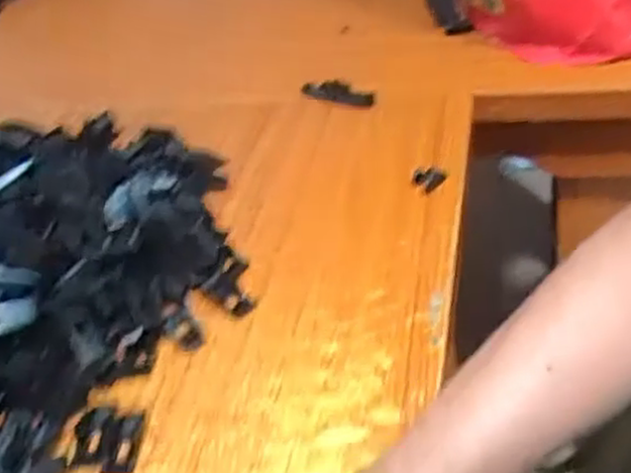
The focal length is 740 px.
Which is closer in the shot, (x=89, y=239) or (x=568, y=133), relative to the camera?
(x=89, y=239)

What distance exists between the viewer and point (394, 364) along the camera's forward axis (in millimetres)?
450

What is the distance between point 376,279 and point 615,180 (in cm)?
34.6

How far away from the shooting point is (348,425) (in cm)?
42.5

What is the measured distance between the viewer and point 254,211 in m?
0.57

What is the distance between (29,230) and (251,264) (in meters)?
0.14

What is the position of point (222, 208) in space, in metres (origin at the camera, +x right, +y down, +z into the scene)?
(-0.070, -0.023, 0.597)

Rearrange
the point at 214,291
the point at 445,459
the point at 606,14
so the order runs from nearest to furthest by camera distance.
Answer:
the point at 445,459 < the point at 214,291 < the point at 606,14

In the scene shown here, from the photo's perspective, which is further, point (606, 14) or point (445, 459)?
point (606, 14)

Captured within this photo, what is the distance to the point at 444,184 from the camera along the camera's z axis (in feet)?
1.84

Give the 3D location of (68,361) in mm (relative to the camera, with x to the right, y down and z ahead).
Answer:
(-144, 73, 477)

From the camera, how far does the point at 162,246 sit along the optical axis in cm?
51.6

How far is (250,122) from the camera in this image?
0.71 meters

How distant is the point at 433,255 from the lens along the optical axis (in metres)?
0.51

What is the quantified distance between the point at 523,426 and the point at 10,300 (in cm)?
30.0

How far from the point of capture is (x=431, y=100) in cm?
66.2

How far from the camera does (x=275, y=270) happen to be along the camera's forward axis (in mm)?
518

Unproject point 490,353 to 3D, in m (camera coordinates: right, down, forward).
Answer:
(0.081, 0.055, 0.342)

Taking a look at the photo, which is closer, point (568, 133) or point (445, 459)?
point (445, 459)

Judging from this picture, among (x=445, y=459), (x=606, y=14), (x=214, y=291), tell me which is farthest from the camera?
(x=606, y=14)

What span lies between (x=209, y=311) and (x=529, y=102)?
1.136 ft

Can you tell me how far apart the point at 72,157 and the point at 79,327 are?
0.560 ft

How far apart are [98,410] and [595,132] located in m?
0.48
